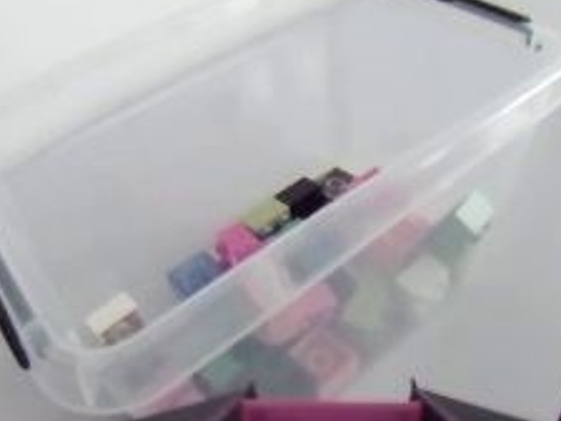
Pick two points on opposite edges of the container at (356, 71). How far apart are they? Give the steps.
Real span ≈ 22.8 cm
Edges: (213, 6), (354, 373)
Span in pixels = √((354 − 213)² + (373 − 6)²) = 393 px
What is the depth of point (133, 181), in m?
0.319
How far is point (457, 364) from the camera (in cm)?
34.1
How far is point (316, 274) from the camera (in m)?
0.177
